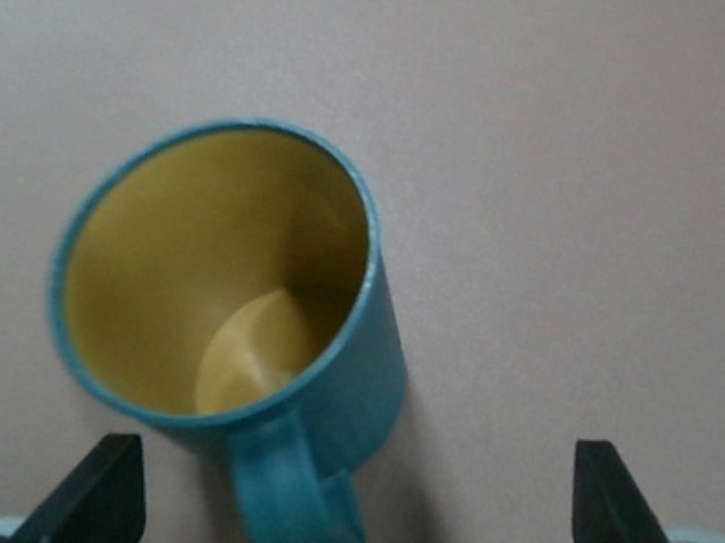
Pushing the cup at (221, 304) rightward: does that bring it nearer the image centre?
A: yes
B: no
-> A: yes
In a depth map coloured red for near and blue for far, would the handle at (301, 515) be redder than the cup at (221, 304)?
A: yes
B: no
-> A: yes
